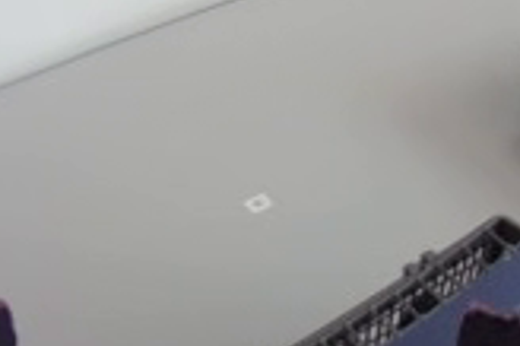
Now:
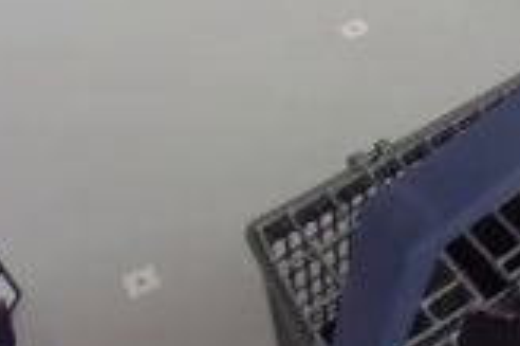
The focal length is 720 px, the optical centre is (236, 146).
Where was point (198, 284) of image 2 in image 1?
out of view
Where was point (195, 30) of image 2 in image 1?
[107, 202]
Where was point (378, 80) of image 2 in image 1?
[276, 257]
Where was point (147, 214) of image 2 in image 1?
out of view
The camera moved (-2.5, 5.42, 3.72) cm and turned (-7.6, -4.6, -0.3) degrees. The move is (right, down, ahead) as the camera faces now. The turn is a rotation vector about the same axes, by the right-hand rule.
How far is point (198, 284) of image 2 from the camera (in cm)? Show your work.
Same point in image 1: out of view, so can't triangulate
Estimated depth ≈ 38.1 cm
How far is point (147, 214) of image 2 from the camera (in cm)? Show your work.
Same point in image 1: out of view, so can't triangulate
Estimated depth ≈ 41.5 cm
